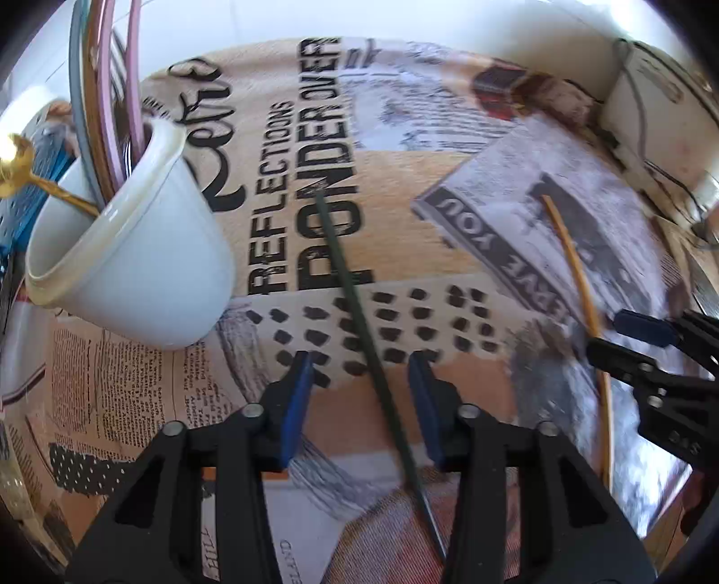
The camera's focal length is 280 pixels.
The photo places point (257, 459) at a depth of 63 mm.
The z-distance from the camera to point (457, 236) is 161 mm.
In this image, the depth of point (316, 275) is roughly 148 mm.
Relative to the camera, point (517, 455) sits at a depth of 62 mm.
